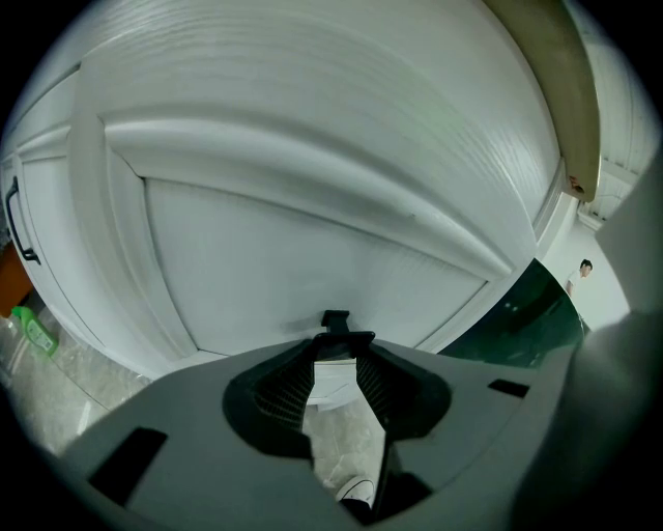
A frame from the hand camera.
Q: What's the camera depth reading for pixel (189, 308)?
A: Estimated at 0.082 meters.
